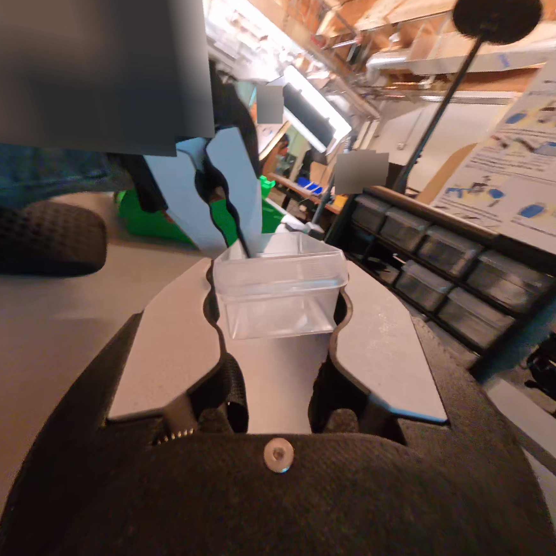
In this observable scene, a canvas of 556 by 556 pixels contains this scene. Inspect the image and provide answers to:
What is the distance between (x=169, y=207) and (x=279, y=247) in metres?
0.080

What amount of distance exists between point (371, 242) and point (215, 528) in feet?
1.179

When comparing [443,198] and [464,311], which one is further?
[443,198]

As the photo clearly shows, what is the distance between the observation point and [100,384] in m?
0.067

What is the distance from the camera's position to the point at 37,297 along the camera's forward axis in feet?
0.789

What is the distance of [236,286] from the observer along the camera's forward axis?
0.106 m

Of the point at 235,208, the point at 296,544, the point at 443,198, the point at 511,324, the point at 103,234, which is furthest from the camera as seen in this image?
the point at 443,198

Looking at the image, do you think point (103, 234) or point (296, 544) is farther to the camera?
point (103, 234)

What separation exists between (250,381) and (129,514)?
22.1cm

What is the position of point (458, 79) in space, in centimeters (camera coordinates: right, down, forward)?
(96.2, -106.8, 137.3)

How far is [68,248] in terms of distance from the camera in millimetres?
293

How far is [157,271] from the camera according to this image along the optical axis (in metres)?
0.354

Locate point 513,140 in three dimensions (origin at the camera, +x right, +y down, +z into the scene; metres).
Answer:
(0.423, -0.247, 0.461)

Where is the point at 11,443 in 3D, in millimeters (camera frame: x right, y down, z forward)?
(-153, 95, 148)

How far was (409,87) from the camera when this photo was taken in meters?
4.130

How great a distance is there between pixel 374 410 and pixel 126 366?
0.067 m

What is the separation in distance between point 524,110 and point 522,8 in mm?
1316

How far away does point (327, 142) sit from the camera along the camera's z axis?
866 mm

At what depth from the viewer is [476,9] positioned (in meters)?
1.251

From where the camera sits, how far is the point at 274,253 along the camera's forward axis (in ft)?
0.626

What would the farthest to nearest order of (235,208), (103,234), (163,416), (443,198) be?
1. (443,198)
2. (103,234)
3. (235,208)
4. (163,416)

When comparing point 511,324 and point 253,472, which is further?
point 511,324
